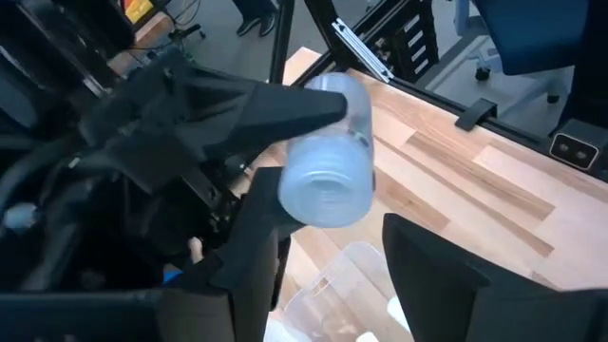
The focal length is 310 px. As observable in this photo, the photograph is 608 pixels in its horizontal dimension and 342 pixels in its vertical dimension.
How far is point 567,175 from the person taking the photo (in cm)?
37.5

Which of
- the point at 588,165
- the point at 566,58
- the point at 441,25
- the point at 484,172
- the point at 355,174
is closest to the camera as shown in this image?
the point at 355,174

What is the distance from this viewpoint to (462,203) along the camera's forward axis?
41.6 centimetres

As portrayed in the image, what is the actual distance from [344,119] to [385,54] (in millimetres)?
686

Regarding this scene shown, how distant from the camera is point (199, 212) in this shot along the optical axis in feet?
0.511

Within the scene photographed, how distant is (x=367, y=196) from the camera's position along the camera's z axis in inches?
4.17

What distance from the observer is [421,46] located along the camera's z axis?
2.476 feet

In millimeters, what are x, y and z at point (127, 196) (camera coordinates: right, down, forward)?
(-77, 10, 132)

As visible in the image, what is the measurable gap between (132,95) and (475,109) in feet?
1.613

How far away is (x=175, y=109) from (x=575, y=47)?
1.071m

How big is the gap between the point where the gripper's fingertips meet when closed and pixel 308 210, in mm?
11

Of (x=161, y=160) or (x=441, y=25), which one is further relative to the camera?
(x=441, y=25)

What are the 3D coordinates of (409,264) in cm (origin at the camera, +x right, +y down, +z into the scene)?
(2.8, 2.5, 8.4)

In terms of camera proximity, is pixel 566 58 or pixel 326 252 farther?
pixel 566 58

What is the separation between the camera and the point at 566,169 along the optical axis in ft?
1.243

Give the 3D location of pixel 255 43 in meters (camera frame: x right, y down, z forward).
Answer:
(-0.467, -1.186, 2.787)

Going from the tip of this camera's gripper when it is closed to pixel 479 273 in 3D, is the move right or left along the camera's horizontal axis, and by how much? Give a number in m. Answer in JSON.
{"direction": "right", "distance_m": 0.026}

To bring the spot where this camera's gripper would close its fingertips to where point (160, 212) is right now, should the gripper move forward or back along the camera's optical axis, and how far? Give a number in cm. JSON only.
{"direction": "forward", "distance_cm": 3.2}

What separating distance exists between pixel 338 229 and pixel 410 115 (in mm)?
237

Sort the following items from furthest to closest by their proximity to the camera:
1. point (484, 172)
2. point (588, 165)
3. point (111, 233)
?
point (484, 172) > point (588, 165) > point (111, 233)

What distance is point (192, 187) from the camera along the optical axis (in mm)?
148

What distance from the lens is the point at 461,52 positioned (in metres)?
1.682

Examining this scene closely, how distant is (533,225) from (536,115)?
1.204 metres

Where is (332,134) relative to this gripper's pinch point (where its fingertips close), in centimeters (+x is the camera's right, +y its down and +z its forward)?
(-0.1, -3.2, -0.4)

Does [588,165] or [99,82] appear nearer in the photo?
[99,82]

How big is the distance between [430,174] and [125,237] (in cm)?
42.1

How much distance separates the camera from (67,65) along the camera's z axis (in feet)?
0.361
